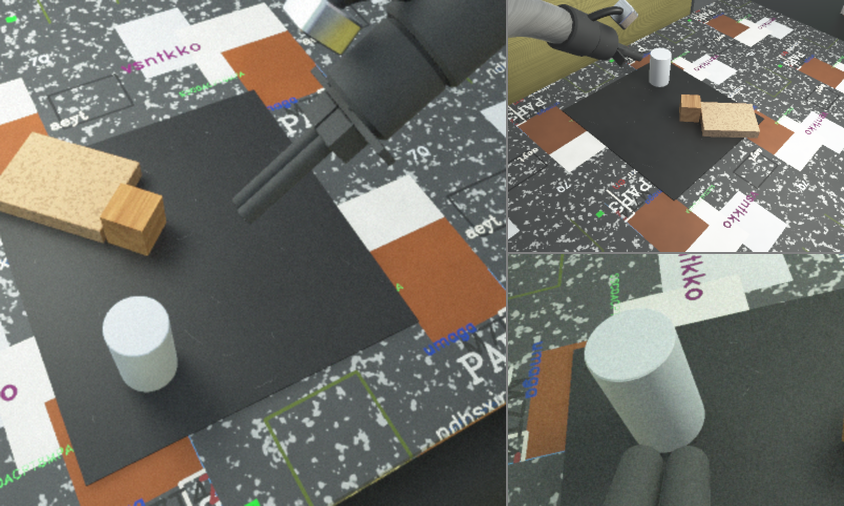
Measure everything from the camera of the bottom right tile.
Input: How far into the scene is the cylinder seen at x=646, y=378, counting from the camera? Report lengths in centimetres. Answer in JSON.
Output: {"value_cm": 23.5}
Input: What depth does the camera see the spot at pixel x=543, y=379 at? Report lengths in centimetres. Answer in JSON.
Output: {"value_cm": 37.0}
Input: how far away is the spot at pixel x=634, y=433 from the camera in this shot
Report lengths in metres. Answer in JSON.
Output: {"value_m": 0.290}
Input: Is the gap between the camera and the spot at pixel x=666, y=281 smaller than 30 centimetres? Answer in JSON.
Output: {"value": false}
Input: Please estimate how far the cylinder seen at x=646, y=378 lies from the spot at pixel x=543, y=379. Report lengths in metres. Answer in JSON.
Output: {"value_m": 0.163}
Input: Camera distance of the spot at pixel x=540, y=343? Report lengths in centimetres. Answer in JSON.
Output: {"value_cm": 39.5}
